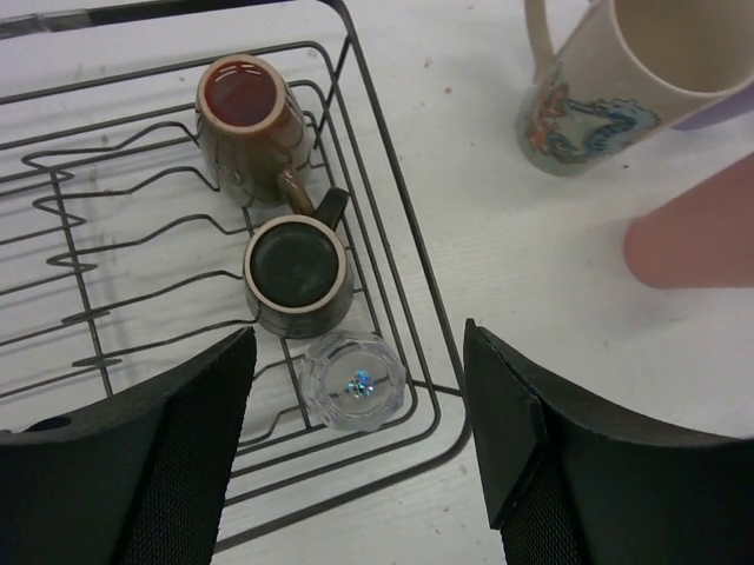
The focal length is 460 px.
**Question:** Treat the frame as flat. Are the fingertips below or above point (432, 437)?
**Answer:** Above

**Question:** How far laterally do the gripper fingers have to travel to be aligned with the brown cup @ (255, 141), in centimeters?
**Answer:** Left by 5.5 cm

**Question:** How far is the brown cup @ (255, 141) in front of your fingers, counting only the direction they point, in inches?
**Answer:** 4.9 in

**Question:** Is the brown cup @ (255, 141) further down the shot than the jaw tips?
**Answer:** No

